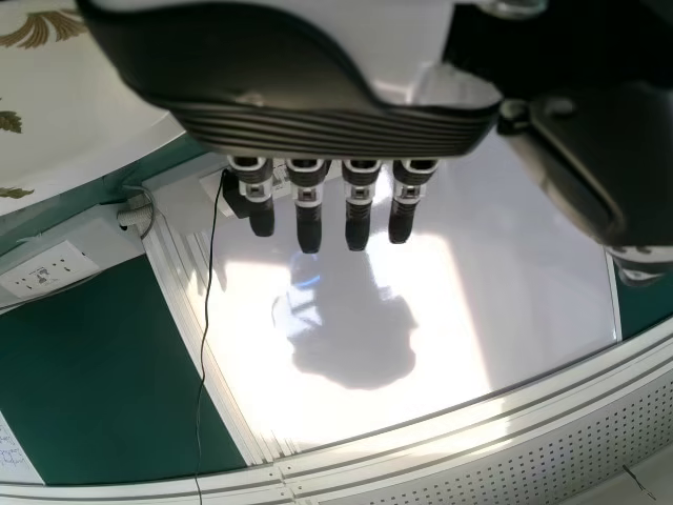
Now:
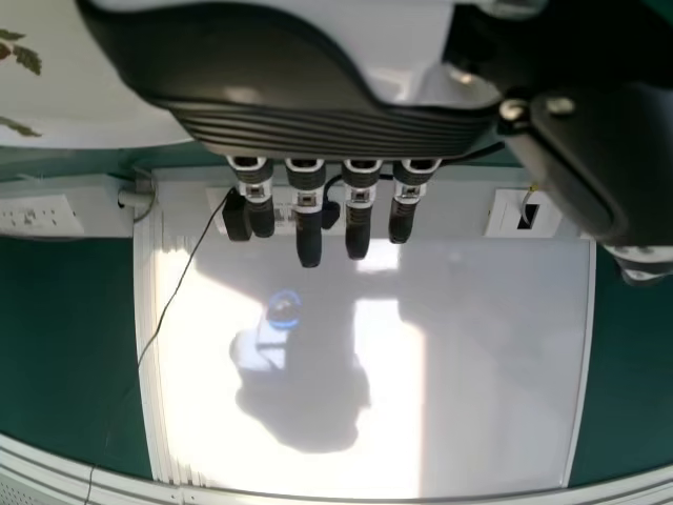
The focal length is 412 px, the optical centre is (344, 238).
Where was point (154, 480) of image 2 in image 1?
[248, 466]
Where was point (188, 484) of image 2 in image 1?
[281, 456]
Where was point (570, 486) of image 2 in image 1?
[625, 338]
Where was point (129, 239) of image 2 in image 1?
[143, 255]
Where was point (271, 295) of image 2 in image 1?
[290, 258]
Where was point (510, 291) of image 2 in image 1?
[510, 177]
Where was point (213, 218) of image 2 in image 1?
[217, 205]
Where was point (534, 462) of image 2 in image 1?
[584, 327]
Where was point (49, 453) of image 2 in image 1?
[146, 481]
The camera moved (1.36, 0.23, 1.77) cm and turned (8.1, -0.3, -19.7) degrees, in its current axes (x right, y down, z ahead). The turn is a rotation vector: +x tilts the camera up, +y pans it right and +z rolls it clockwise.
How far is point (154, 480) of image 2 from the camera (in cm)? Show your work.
Match in image 1: (248, 466)
Lens distortion: too large to triangulate
Estimated depth ~ 58.4 cm
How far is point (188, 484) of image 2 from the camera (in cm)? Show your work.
Match in image 1: (281, 456)
Lens distortion: too large to triangulate
Estimated depth ~ 57.8 cm
